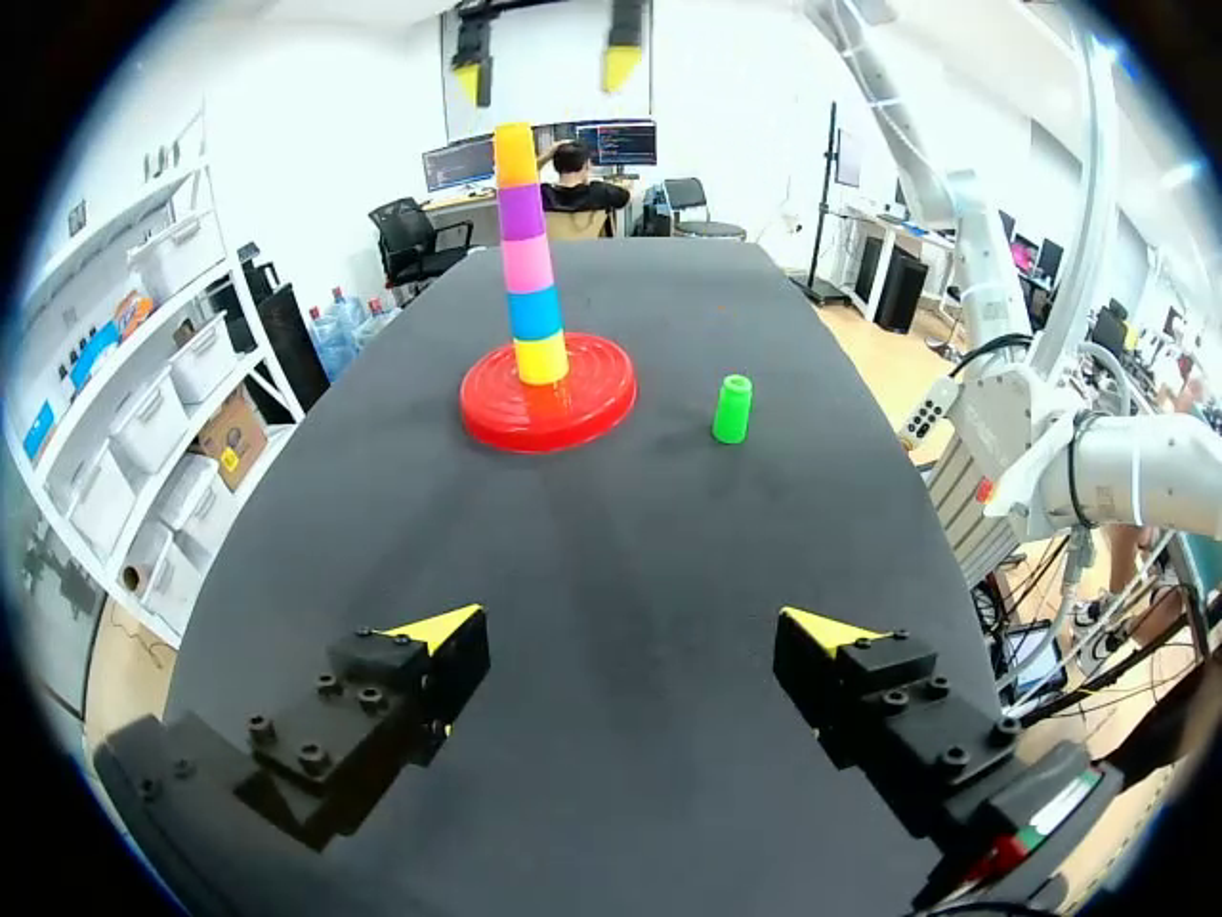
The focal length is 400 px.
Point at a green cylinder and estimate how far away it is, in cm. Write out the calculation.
Location: (732, 415)
Endpoints: (726, 444), (740, 374)
Apparent span = √((740 - 726)² + (444 - 374)²) = 71 px
True span ≈ 5.9 cm
Depth = focal length · true span / apparent span = 400 · 5.9 / 71 = 33.2 cm
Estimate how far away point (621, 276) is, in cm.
61.5
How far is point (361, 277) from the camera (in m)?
2.261
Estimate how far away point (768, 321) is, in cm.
50.2
